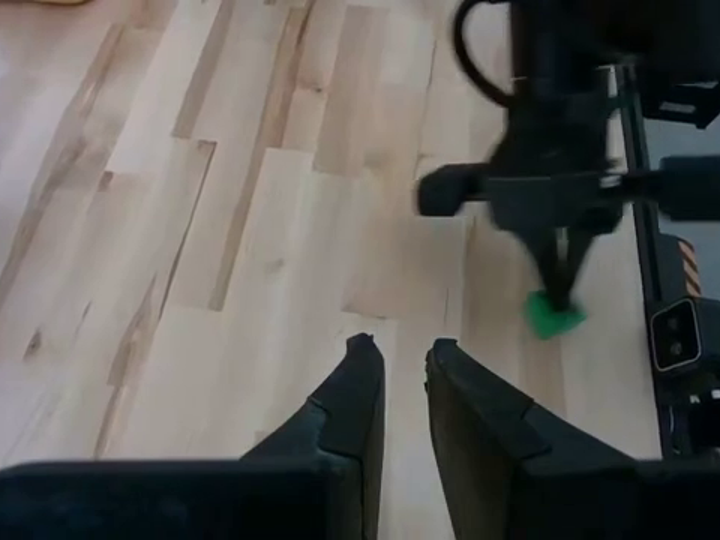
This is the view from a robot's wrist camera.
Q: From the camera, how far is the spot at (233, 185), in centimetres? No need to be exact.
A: 41 centimetres
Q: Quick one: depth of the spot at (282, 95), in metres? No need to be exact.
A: 0.46 metres
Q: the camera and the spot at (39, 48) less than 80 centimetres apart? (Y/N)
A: Y
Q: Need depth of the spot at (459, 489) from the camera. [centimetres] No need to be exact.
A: 8 centimetres
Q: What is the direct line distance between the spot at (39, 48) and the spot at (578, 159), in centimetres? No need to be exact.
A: 51 centimetres
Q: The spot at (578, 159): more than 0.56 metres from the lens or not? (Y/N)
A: N
